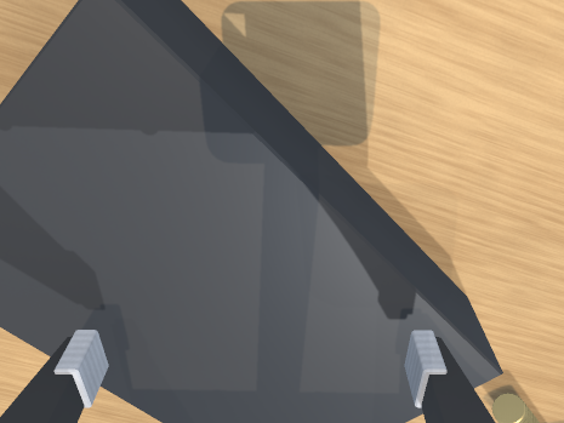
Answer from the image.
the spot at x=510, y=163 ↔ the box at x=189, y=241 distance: 11.6 cm
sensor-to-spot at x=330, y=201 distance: 12.3 cm
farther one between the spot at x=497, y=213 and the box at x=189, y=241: The spot at x=497, y=213
